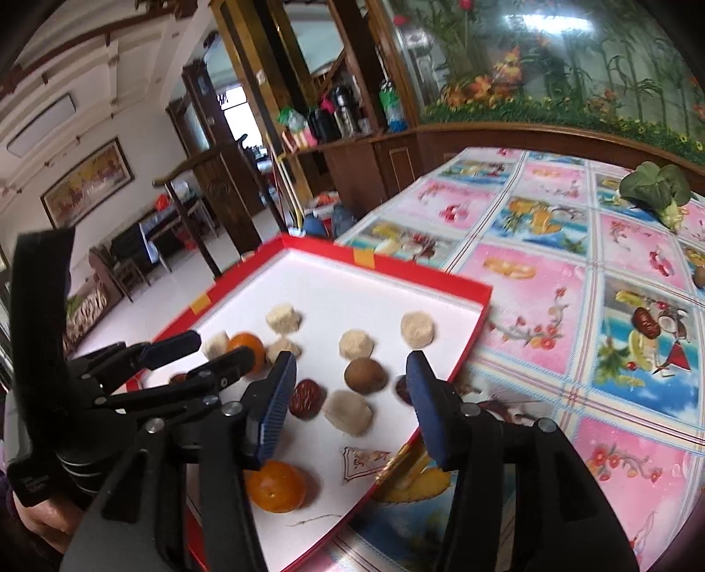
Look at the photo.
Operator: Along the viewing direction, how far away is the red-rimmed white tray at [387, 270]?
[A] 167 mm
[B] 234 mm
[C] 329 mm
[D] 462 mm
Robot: [B]
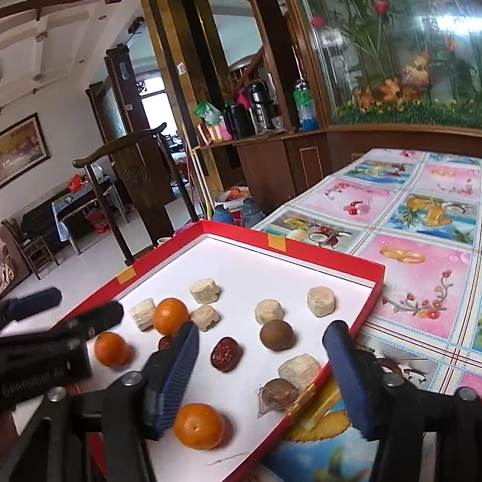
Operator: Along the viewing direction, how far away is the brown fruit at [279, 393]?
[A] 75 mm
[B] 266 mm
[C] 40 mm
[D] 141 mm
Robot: [D]
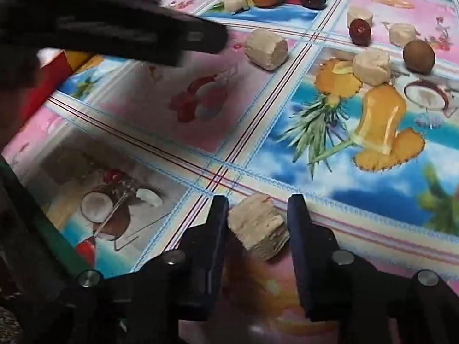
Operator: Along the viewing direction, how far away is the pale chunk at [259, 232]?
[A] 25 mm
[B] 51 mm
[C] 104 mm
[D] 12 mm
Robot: [C]
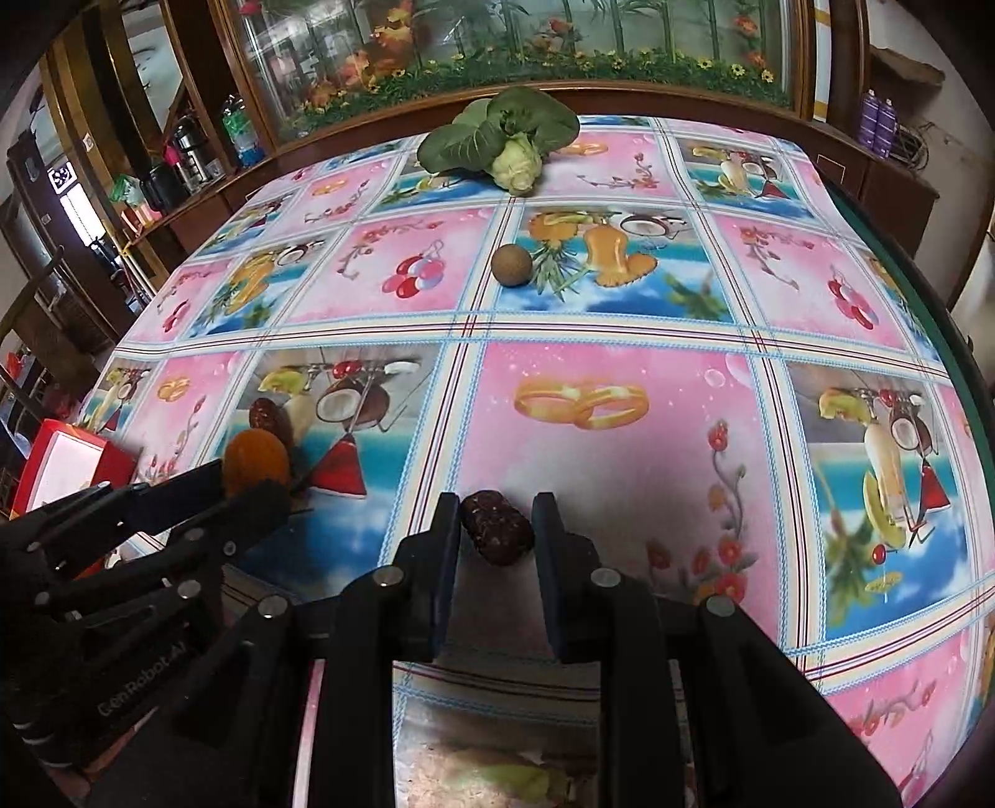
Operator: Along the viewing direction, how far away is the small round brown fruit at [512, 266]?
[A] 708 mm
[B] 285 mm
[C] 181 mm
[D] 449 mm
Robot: [C]
